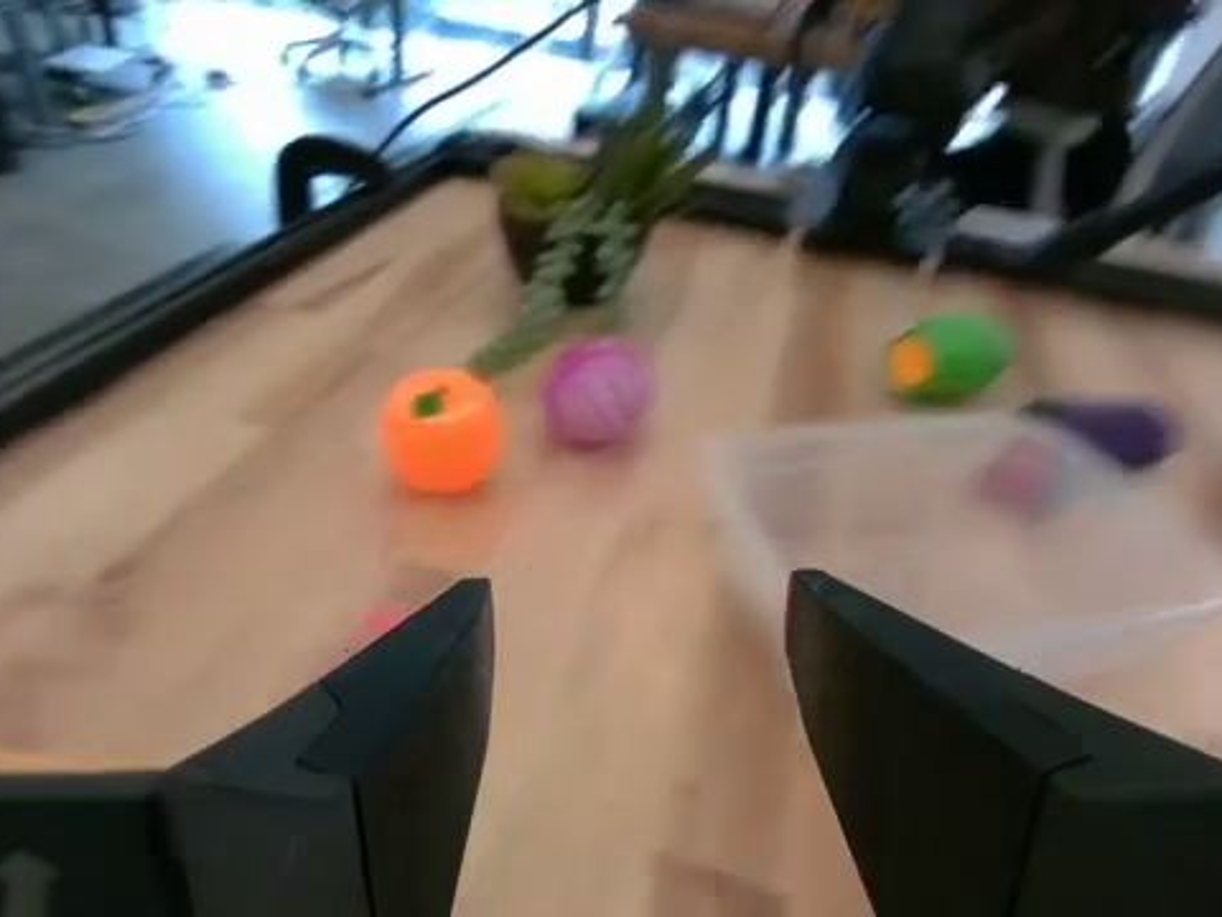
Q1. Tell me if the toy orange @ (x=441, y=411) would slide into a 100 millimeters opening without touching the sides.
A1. Yes

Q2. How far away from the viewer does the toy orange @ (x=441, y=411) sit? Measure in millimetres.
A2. 344 millimeters.

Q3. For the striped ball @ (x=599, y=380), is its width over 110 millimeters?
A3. No

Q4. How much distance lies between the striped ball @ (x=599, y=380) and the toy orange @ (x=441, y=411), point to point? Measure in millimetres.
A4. Somewhere around 82 millimeters.

